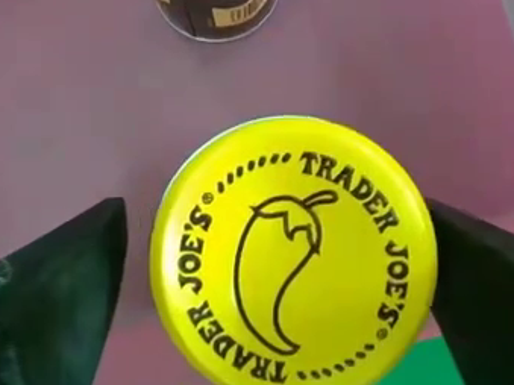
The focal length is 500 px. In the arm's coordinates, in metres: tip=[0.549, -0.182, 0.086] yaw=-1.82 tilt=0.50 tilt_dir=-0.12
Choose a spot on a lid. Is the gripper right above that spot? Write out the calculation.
Lid: at (190, 247)
Spot straight below the gripper: (279, 224)
Gap right in the picture ≈ -0.016 m
Gap up in the picture ≈ -0.003 m
Picture right, in the arm's axes = (cos(yaw), sin(yaw)) = (cos(-1.82), sin(-1.82)) = (-0.247, -0.969)
Picture up, in the arm's axes = (-sin(yaw), cos(yaw)) = (0.969, -0.247)
Move = gap right × picture right + gap up × picture up = -0.016 × (-0.247, -0.969) + (-0.003) × (0.969, -0.247) = (0.001, 0.016) m
New position = tip + move = (0.549, -0.182) + (0.001, 0.016) = (0.550, -0.166) m
Length of the move = √(0.001² + 0.016²) = 0.016 m
Lined up (within 0.02 m)? 0.016 < 0.02, so yes
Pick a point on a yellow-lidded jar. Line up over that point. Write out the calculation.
Yellow-lidded jar: at (291, 259)
Spot straight below the gripper: (279, 224)
Gap right in the picture ≈ 0.001 m
Gap up in the picture ≈ -0.005 m
Picture right, in the arm's axes = (cos(yaw), sin(yaw)) = (cos(-1.82), sin(-1.82)) = (-0.247, -0.969)
Picture up, in the arm's axes = (-sin(yaw), cos(yaw)) = (0.969, -0.247)
Move = gap right × picture right + gap up × picture up = 0.001 × (-0.247, -0.969) + (-0.005) × (0.969, -0.247) = (-0.005, 0.000) m
New position = tip + move = (0.549, -0.182) + (-0.005, 0.000) = (0.544, -0.182) m
Length of the move = √((-0.005)² + 0.000²) = 0.005 m
Lined up already (within 0.02 m)? 0.005 < 0.02, so yes
